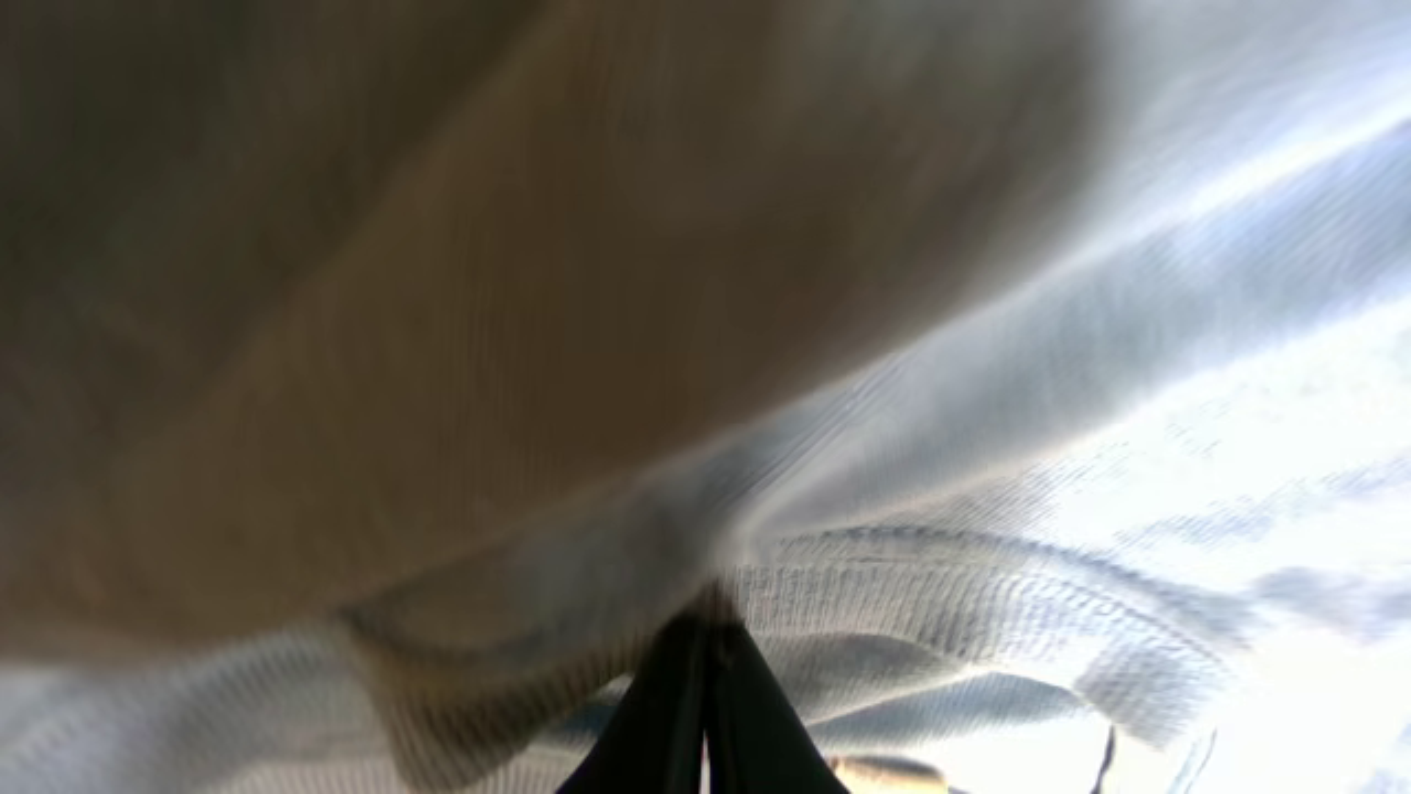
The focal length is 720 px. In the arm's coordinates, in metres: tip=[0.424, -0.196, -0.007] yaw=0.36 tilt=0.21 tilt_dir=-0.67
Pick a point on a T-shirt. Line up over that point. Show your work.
T-shirt: pixel (927, 596)
Spot straight below the gripper: (701, 652)
Offset right in the image ≈ 0.029 m
Offset up in the image ≈ 0.008 m
Image right, in the arm's axes = (cos(yaw), sin(yaw)) = (cos(0.36), sin(0.36)) = (0.936, 0.352)
Image up, in the arm's axes = (-sin(yaw), cos(yaw)) = (-0.352, 0.936)
Move = offset right × image right + offset up × image up = 0.029 × (0.936, 0.352) + 0.008 × (-0.352, 0.936) = (0.024, 0.018) m
Target = tip + move = (0.424, -0.196) + (0.024, 0.018) = (0.448, -0.178) m
Distance to move = √(0.024² + 0.018²) = 0.030 m
Lined up already (within 0.02 m)? 0.030 ≥ 0.02, so no
